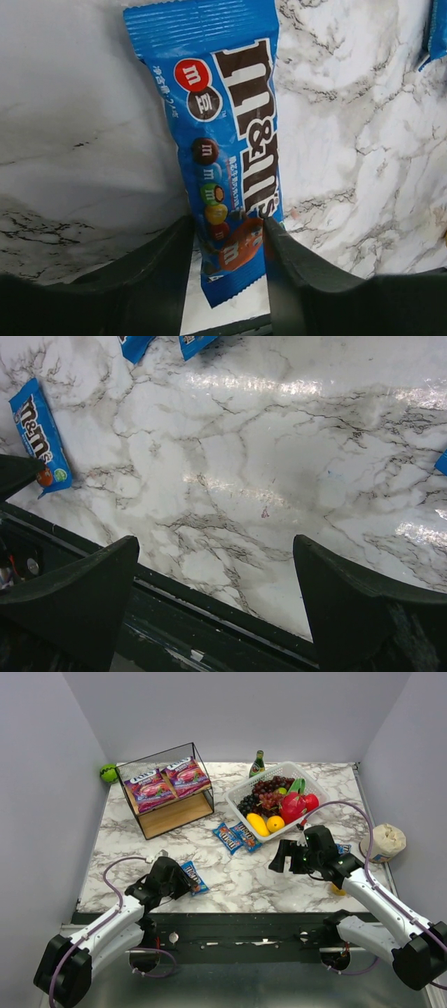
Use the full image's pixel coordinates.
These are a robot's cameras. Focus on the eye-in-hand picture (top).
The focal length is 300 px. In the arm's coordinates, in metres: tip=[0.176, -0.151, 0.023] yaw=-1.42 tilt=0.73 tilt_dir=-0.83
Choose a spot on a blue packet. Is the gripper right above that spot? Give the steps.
Blue packet: at (231, 129)
Where the gripper would land: (226, 223)
Offset right in the image ~ -0.003 m
Offset up in the image ~ 0.052 m
Image right, in the arm's axes = (cos(yaw), sin(yaw)) = (cos(-1.42), sin(-1.42)) = (0.150, -0.989)
Image up, in the arm's axes = (-sin(yaw), cos(yaw)) = (0.989, 0.150)
Move = offset right * image right + offset up * image up = -0.003 * (0.150, -0.989) + 0.052 * (0.989, 0.150) = (0.051, 0.011) m
New position = tip + move = (0.176, -0.151) + (0.051, 0.011) = (0.227, -0.140) m
Distance to move = sqrt(0.051**2 + 0.011**2) = 0.052 m
Lined up (within 0.02 m)? 0.052 >= 0.02, so no
